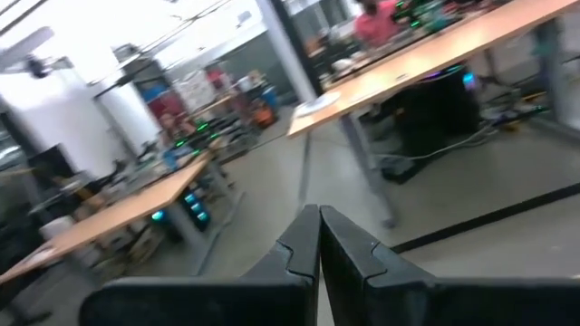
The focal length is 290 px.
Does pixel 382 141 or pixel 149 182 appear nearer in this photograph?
pixel 382 141

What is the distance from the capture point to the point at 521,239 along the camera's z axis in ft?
4.296

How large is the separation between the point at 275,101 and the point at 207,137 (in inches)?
107.85

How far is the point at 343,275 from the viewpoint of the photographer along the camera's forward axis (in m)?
0.073

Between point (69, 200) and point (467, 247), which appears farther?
point (69, 200)

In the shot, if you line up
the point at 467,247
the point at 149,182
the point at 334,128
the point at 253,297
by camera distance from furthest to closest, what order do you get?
the point at 334,128 → the point at 149,182 → the point at 467,247 → the point at 253,297

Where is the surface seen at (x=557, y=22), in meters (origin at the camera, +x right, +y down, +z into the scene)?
(1.421, -0.771, 1.561)

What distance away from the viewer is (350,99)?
1647 millimetres

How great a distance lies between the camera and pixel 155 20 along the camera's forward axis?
4.455 metres

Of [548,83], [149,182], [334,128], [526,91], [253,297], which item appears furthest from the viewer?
[334,128]

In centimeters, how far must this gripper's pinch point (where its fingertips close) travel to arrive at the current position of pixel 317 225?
2.4

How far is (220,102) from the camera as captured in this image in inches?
203.73

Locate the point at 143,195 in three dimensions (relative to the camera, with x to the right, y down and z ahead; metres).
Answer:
(-1.313, 0.258, 2.576)

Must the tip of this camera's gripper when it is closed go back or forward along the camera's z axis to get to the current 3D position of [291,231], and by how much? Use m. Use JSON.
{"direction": "back", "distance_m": 0.030}

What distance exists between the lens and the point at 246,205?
3105 millimetres

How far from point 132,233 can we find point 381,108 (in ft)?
10.973

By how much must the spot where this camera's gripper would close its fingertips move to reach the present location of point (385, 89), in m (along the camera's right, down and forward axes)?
(0.463, -0.410, 1.383)

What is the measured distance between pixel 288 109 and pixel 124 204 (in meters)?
3.719

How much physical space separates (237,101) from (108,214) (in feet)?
10.526

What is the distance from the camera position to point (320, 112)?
1678 mm

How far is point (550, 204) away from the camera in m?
1.394

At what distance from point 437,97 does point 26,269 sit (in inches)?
135.67

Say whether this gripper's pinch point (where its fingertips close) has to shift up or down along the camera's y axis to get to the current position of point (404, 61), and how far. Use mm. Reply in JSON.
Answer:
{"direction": "up", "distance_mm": 672}

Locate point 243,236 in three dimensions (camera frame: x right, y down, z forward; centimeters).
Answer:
(-42.7, 61.4, 254.1)

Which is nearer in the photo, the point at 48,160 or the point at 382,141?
the point at 382,141

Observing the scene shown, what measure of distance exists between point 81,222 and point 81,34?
10.138 feet

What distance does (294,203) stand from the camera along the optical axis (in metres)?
2.625
